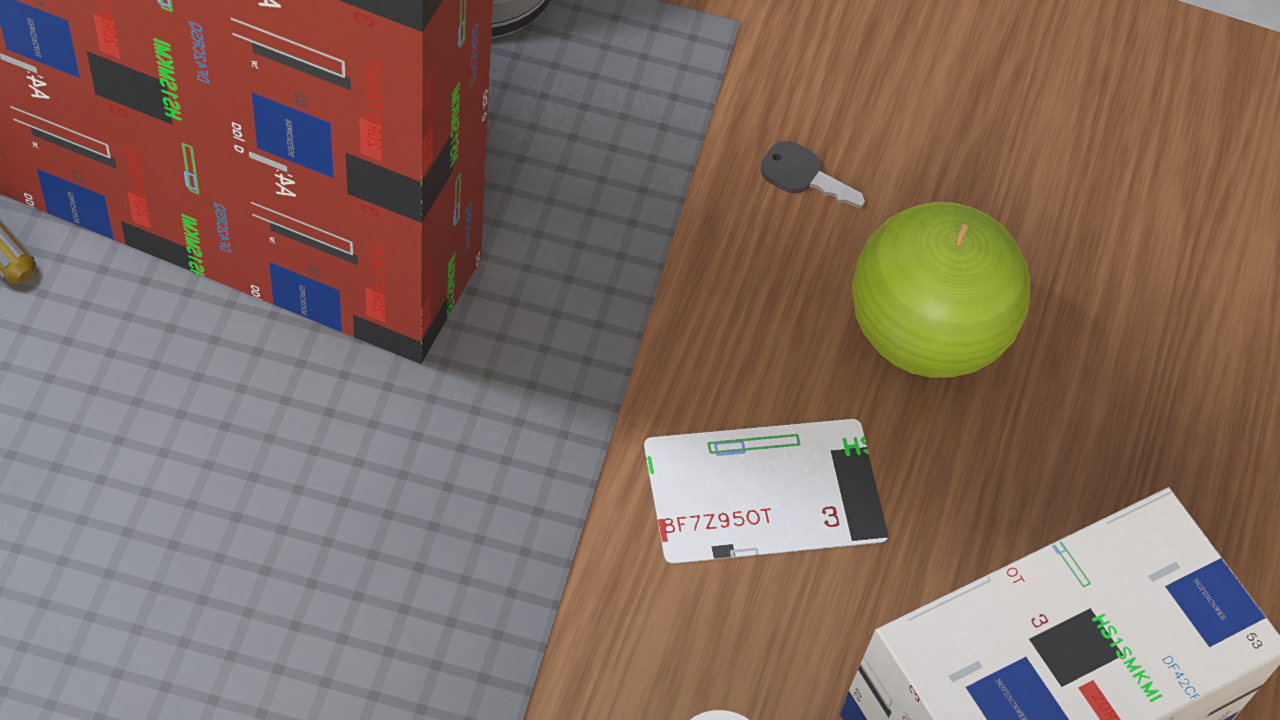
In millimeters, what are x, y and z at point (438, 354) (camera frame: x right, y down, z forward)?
(-78, -2, 812)

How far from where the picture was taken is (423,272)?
75.8 centimetres

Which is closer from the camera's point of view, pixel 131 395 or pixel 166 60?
pixel 166 60

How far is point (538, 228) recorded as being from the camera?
2.784 feet

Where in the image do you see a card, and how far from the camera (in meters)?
(764,491), 0.793 meters

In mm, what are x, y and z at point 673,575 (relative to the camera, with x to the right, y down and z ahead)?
(12, 80, 771)

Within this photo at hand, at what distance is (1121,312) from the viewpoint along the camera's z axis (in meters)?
0.85

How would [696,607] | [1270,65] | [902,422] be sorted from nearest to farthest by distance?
[696,607] → [902,422] → [1270,65]

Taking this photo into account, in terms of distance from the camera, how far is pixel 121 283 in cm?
81.6

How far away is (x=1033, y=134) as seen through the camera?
0.90 metres

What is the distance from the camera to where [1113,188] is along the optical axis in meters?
0.89

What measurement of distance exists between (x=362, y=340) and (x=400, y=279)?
2.17 inches

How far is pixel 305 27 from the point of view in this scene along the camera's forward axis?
667 millimetres

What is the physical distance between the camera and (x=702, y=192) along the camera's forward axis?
2.846 feet

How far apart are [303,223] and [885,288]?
219 mm

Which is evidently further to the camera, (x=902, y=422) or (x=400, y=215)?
(x=902, y=422)

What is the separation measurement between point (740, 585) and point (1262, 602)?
199 millimetres

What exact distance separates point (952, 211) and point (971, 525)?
120 millimetres
